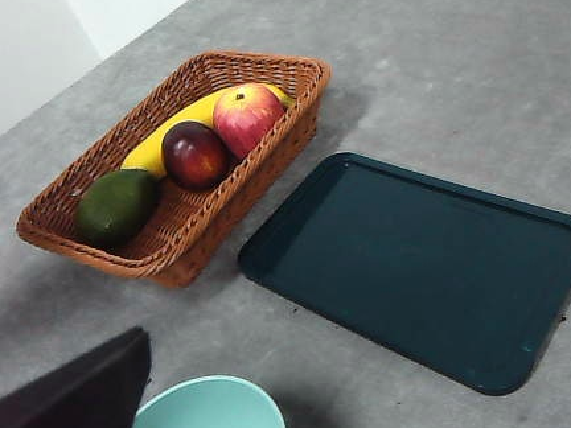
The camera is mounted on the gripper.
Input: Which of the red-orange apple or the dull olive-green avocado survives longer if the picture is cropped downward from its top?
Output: the dull olive-green avocado
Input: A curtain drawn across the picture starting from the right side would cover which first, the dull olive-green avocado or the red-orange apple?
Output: the red-orange apple
